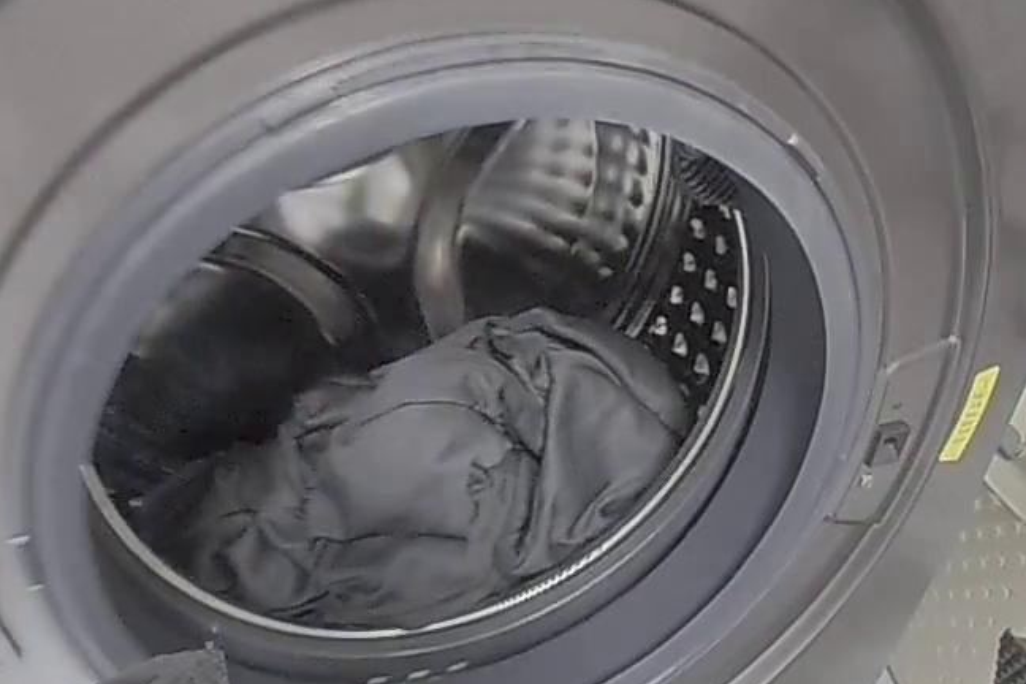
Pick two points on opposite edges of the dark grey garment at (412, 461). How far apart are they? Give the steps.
Physical span ≈ 13.6 cm
Opposite edges: (372, 373), (477, 603)
Span in pixels = √((477 - 372)² + (603 - 373)²) = 253 px
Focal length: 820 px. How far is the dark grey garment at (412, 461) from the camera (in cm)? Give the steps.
Distance from the camera = focal length × physical span / span in pixels = 820 × 13.6 / 253 = 44.1 cm
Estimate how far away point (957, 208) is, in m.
0.333
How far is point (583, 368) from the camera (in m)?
0.478
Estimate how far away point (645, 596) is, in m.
0.408
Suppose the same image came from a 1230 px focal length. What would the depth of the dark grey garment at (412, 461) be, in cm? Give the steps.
Distance from the camera = focal length × physical span / span in pixels = 1230 × 13.6 / 253 = 66.1 cm
